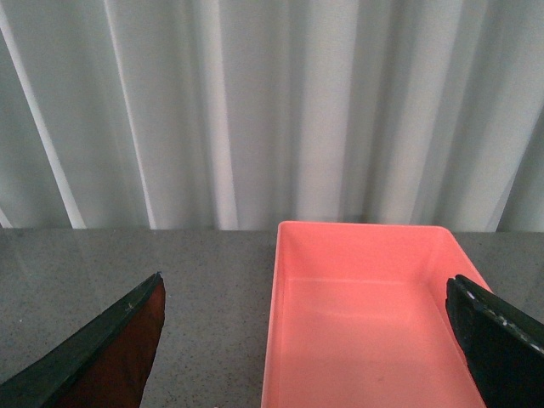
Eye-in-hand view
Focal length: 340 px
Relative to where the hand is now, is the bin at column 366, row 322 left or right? right
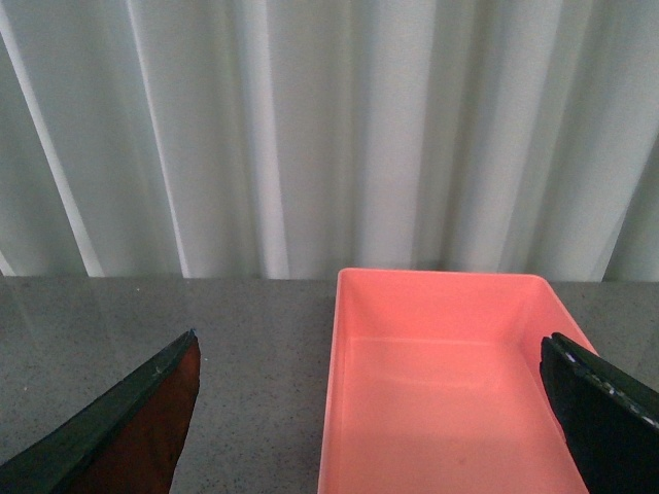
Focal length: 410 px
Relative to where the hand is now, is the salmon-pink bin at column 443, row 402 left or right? right
